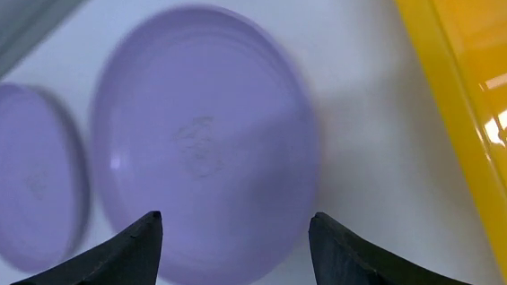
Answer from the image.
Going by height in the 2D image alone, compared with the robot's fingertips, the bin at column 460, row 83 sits higher.
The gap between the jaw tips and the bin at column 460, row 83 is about 11.7 centimetres.
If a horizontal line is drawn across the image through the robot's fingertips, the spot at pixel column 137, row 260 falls below it.
